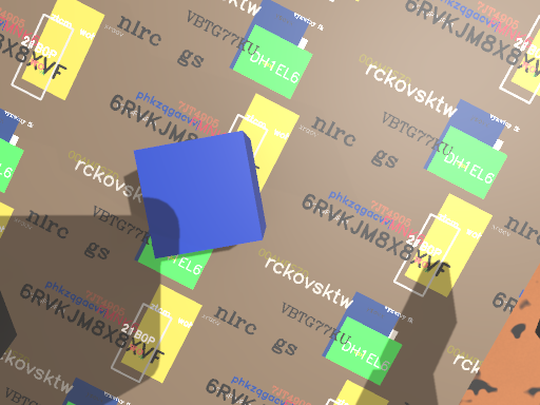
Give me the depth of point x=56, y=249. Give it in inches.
roughly 4.6in
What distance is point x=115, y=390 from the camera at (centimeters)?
roughly 11.9cm
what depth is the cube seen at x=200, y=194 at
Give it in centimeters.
roughly 9.1cm
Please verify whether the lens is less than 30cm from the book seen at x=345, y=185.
yes
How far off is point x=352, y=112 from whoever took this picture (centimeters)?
roughly 11.2cm
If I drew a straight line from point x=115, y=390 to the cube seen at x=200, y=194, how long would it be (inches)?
roughly 2.6in
